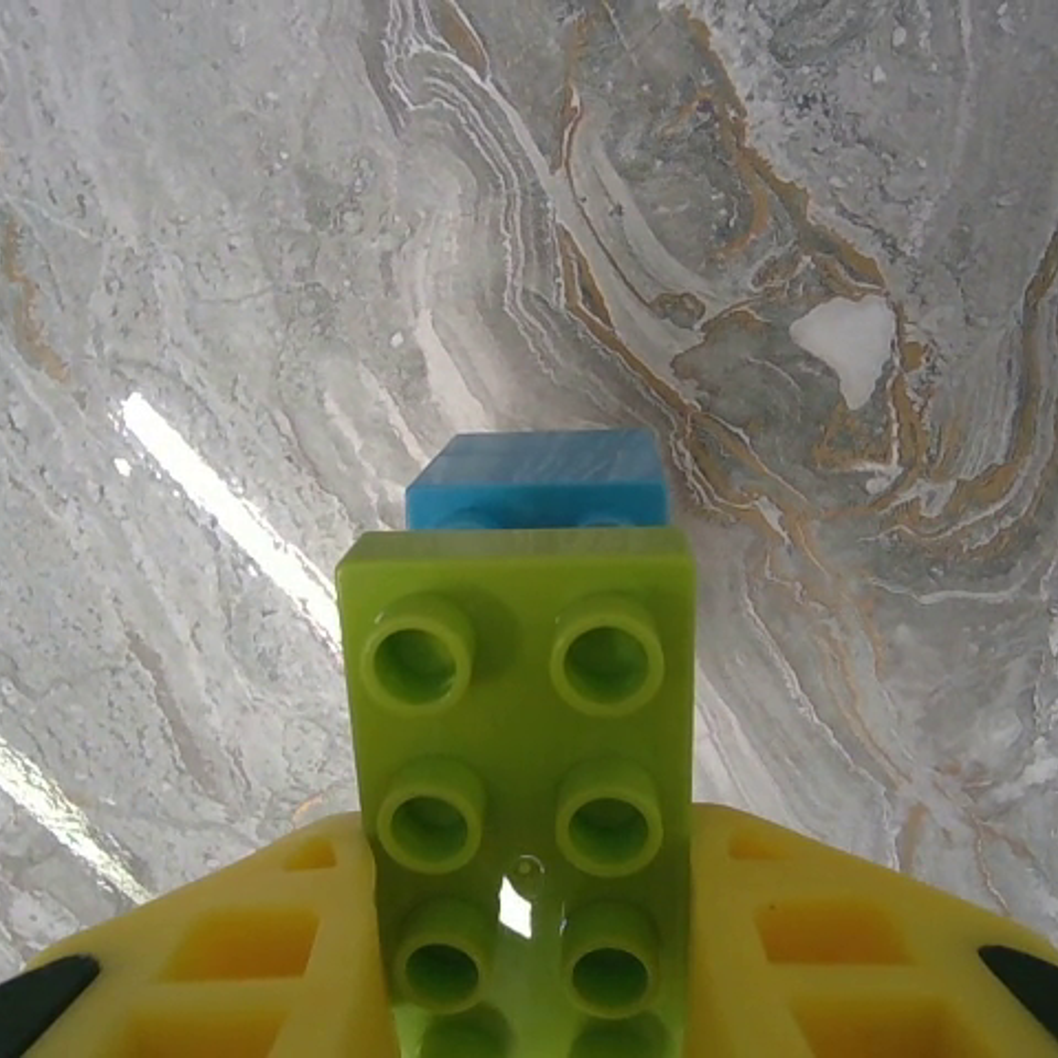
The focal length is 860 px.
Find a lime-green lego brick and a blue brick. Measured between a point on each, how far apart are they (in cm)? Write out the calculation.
Lime-green lego brick: at (521, 750), depth ≈ 8.0 cm
Blue brick: at (543, 481), depth ≈ 11.0 cm
Gap in the image plane ≈ 2.7 cm
Depth gap = 11.0 − 8.0 = 3.0 cm
Distance = √(gap in the image plane² + depth gap²) = √(2.7² + 3.0²) = 4.0 cm
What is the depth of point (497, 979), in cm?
8.7
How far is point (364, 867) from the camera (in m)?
0.08
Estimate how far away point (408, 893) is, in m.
0.08
